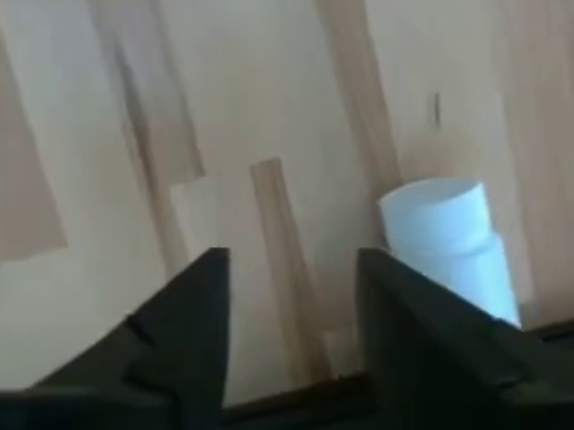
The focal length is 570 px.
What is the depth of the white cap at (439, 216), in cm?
19.9
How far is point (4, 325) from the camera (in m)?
0.228
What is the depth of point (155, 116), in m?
0.215
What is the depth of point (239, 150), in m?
0.219
